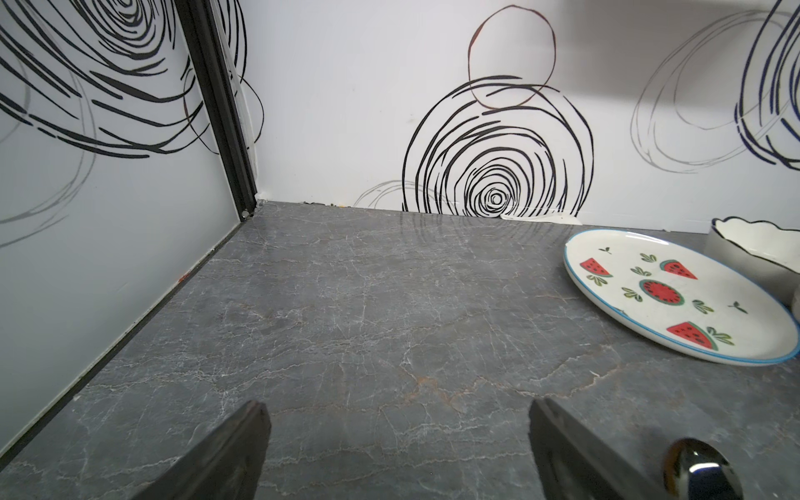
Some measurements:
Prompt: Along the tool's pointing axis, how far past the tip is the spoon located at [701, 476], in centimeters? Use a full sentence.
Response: For the fingertips to be even with the spoon located at [701, 476], the arm must advance 3.1 centimeters.

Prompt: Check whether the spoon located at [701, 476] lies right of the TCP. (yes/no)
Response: yes

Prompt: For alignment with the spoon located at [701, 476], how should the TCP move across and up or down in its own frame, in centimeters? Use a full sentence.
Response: To center the spoon located at [701, 476] on the tool axis, the gripper moves 18.5 centimeters to the right and 10.1 centimeters down.

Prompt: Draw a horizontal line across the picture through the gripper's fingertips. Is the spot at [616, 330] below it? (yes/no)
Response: No.

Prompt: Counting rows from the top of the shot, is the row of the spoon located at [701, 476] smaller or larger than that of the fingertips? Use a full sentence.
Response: The row number is larger for the spoon located at [701, 476].

